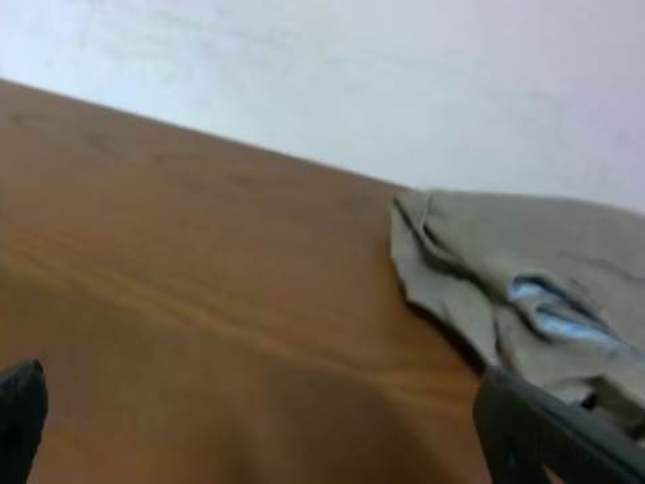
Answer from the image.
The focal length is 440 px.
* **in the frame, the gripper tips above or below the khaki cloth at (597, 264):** below
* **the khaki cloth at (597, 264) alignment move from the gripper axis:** 12.2 inches to the right and 4.5 inches down
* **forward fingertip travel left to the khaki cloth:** 11.3 inches
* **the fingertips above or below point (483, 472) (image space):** above
